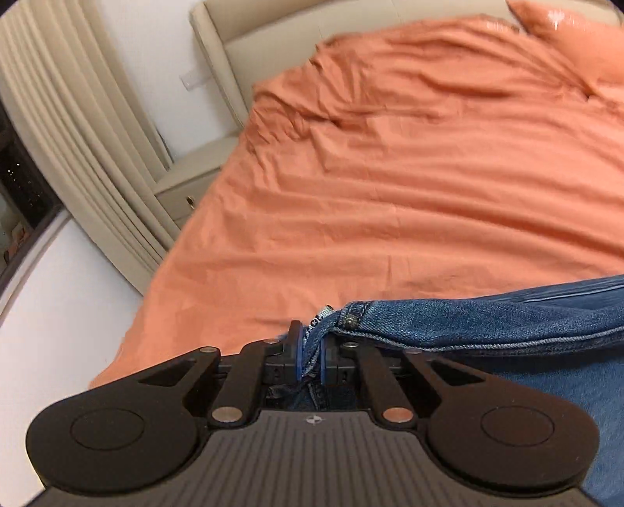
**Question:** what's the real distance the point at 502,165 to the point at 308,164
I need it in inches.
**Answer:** 14.2 inches.

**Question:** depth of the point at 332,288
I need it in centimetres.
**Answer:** 31.9 centimetres.

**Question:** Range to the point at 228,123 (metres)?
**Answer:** 1.259 metres.

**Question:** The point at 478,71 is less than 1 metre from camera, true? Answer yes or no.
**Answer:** Yes.

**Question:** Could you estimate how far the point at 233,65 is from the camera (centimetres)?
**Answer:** 94.1 centimetres.

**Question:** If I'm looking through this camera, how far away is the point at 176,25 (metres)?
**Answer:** 0.880 metres.

